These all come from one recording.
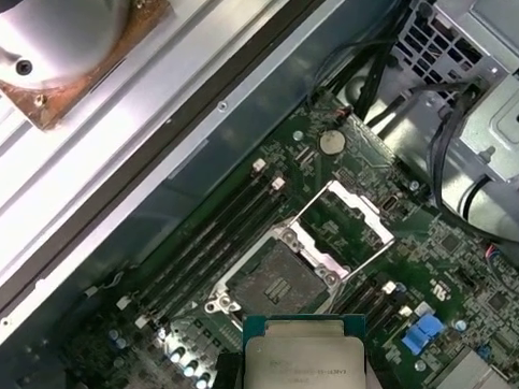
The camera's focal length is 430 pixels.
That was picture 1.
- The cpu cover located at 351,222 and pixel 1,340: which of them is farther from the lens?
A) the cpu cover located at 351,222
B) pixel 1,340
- A)
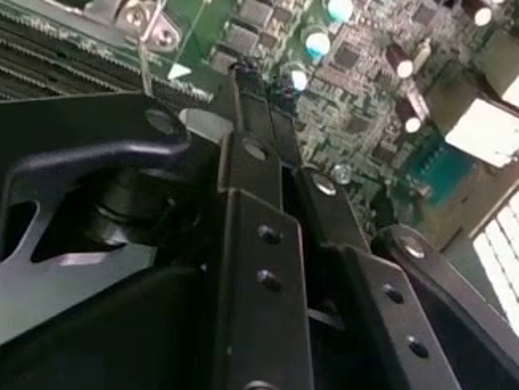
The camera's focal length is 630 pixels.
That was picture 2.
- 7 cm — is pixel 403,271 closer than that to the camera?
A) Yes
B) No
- B)
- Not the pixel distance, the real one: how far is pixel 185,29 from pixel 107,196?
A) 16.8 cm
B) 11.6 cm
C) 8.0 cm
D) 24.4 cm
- B)
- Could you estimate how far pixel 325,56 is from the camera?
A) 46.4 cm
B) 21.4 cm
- B)
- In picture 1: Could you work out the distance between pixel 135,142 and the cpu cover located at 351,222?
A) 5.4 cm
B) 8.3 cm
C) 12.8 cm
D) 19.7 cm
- D)
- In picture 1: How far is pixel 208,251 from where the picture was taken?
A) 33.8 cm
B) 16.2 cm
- A)
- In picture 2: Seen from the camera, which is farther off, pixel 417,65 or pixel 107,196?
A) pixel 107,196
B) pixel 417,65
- B)
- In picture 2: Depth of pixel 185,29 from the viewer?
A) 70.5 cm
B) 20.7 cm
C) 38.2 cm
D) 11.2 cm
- B)
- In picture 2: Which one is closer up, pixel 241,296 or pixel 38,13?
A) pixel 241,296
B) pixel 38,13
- A)
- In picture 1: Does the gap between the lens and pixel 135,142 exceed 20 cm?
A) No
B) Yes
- B)
